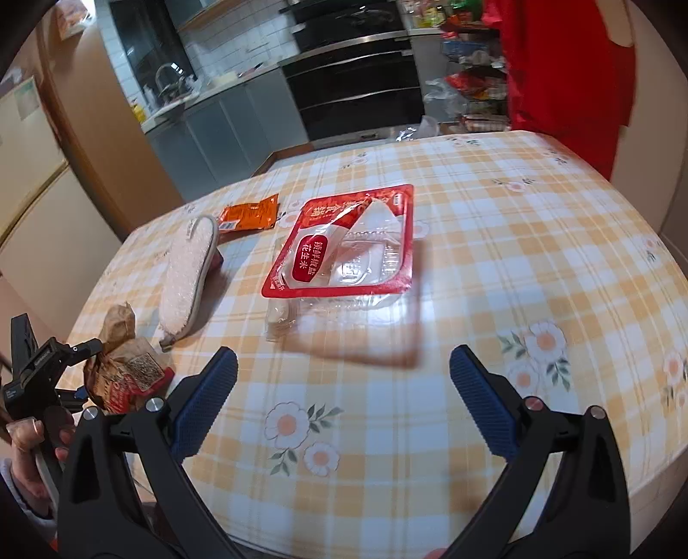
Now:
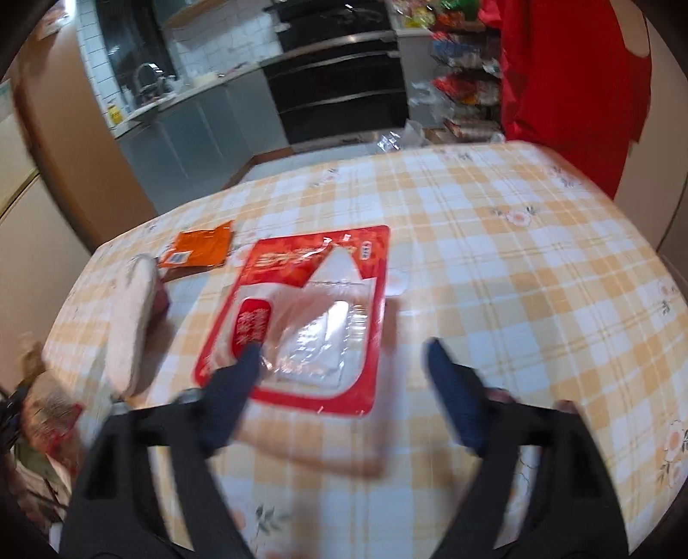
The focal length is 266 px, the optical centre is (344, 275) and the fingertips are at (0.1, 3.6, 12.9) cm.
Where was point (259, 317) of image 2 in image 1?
[317, 248]
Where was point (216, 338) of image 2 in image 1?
[281, 264]
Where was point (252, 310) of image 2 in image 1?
[311, 243]
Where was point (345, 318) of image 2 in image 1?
[381, 254]
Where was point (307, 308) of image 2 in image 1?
[350, 249]
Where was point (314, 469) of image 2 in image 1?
[361, 365]
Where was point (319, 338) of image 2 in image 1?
[362, 267]
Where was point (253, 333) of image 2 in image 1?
[311, 260]
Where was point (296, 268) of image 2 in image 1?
[344, 215]
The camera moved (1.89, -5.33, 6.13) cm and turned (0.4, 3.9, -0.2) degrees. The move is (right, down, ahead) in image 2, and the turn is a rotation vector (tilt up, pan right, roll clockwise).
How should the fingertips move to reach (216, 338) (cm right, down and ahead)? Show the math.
In image 1: (281, 264)
Lens distortion: too large to triangulate
Depth ≈ 17.1 cm
Right of the camera ≈ -9.3 cm
Down from the camera ≈ 4.5 cm
From the fingertips = (right, down, depth) - fingertips = (-9.3, 4.5, 17.1) - (0.1, 3.6, 12.9) = (-9.4, 0.9, 4.2) cm
Between the fingers? no
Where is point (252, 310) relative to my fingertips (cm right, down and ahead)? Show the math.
In image 1: (311, 243)
Lens distortion: small
With the camera's turn undone = (311, 243) rotated by (-0.4, -3.9, 0.2) degrees = (293, 244)
Parallax in y = 244 - 310 = -66 px
Pixels from centre = 244 - 275 = -31 px
Depth = (focal length · move down - pixels from centre · move ahead) / parallax = (266 · (-5.33) - (-31) · 6.13) / (-66) = (-1417.78 - (-190.03)) / (-66) = -1227.75 / (-66) = 18.6 cm
Right of the camera ≈ -6.8 cm
Down from the camera ≈ 2.6 cm
From the fingertips = (right, down, depth) - fingertips = (-6.8, 2.6, 18.6) - (0.1, 3.6, 12.9) = (-6.9, -1.0, 5.7) cm
Between the fingers? no
